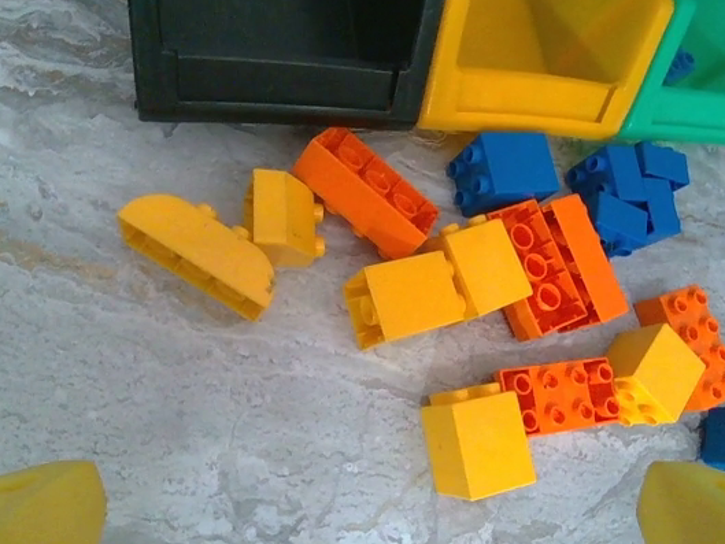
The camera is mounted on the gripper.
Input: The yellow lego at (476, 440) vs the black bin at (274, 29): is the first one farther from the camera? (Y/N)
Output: N
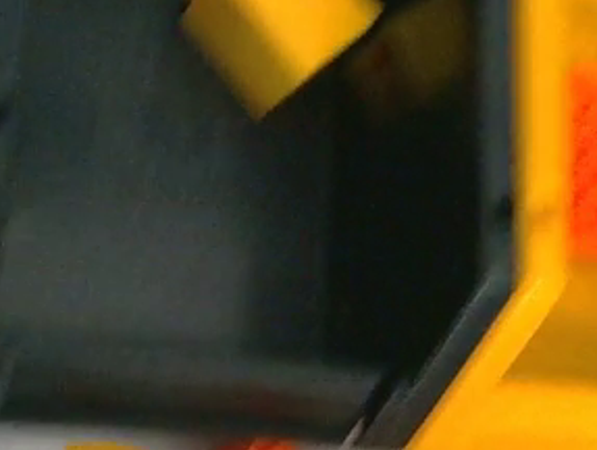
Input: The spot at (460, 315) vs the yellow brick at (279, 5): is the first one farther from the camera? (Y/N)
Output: N
